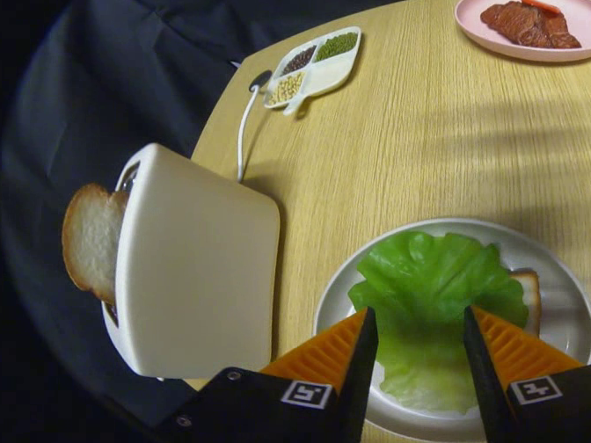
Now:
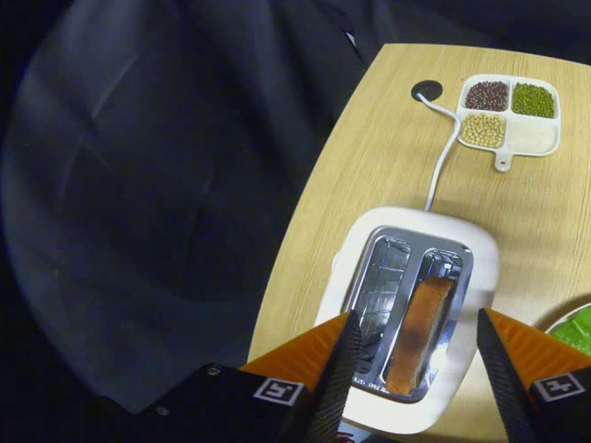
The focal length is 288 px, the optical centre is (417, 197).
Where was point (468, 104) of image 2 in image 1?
[281, 74]
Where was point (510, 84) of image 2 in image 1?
[320, 43]
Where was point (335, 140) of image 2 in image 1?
[200, 147]
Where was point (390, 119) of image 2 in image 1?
[232, 114]
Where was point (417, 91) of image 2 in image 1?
[254, 84]
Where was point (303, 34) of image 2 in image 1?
[193, 72]
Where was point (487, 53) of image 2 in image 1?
[317, 29]
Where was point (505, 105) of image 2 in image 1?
[309, 60]
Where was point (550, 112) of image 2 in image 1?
[349, 47]
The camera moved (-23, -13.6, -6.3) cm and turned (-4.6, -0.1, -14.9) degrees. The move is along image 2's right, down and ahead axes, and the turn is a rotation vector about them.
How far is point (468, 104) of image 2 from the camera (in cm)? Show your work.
Match in image 1: (281, 74)
Lens distortion: too large to triangulate
Depth by eye ≈ 43.0 cm
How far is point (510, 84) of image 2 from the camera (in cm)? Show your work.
Match in image 1: (320, 43)
Lens distortion: too large to triangulate
Depth by eye ≈ 42.4 cm
